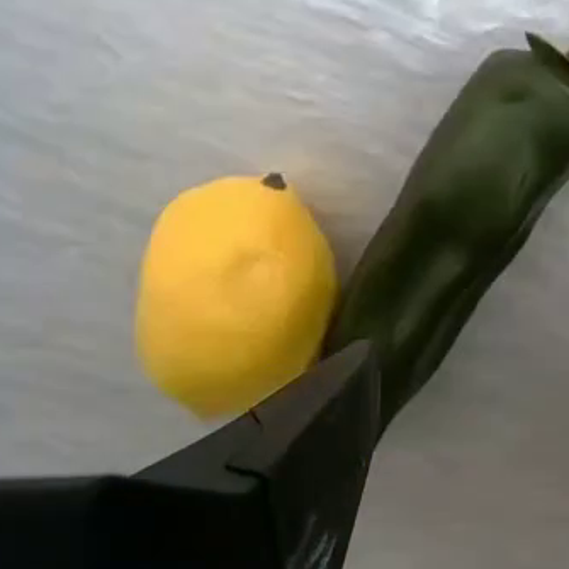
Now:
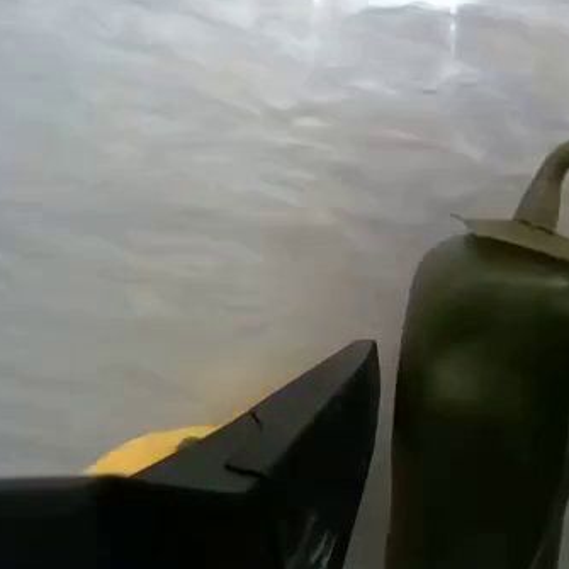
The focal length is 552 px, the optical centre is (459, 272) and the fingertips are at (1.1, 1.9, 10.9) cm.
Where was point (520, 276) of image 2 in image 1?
[556, 78]
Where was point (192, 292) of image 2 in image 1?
[265, 85]
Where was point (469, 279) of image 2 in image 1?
[524, 68]
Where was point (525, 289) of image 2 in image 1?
[556, 88]
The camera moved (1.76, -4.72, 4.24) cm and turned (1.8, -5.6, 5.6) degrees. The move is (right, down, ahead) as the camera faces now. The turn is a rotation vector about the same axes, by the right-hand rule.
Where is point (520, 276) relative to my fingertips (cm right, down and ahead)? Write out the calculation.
Match in image 1: (556, 78)
Lens distortion: small
With the camera's turn undone = (556, 78) rotated by (-1.8, 5.6, -5.6) degrees = (592, 82)
Disparity in y = 82 - 276 = -194 px
Pixels from centre = 82 - 272 = -190 px
Depth = (focal length × move down - pixels from centre × move ahead) / disparity = (552 × (-4.72) - (-190) × 4.24) / (-194) = (-2605.44 - (-805.6)) / (-194) = -1799.84 / (-194) = 9.3 cm
Right of the camera = (x - centre x) × depth / focal length = (520 - 459) × 9.3 / 552 = 1.0 cm
Down from the camera = (y - centre y) × depth / focal length = (276 - 272) × 9.3 / 552 = 0.1 cm
From the fingertips = (right, down, depth) - fingertips = (1.0, 0.1, 9.3) - (1.1, 1.9, 10.9) = (-0.1, -1.8, -1.6) cm
Would closing now pinch that exact spot? no
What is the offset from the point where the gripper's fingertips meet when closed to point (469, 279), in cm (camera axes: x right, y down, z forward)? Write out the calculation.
Match in image 1: (524, 68)
Lens distortion: small
With the camera's turn undone = (524, 68) rotated by (-1.8, 5.6, -5.6) degrees = (559, 77)
Disparity in y = 77 - 279 = -202 px
Pixels from centre = 77 - 272 = -195 px
Depth = (focal length × move down - pixels from centre × move ahead) / disparity = (552 × (-4.72) - (-195) × 4.24) / (-202) = (-2605.44 - (-826.8)) / (-202) = -1778.64 / (-202) = 8.8 cm
Right of the camera = (x - centre x) × depth / focal length = (469 - 459) × 8.8 / 552 = 0.2 cm
Down from the camera = (y - centre y) × depth / focal length = (279 - 272) × 8.8 / 552 = 0.1 cm
From the fingertips = (right, down, depth) - fingertips = (0.2, 0.1, 8.8) - (1.1, 1.9, 10.9) = (-0.9, -1.8, -2.1) cm
Would closing now pinch that exact spot? no
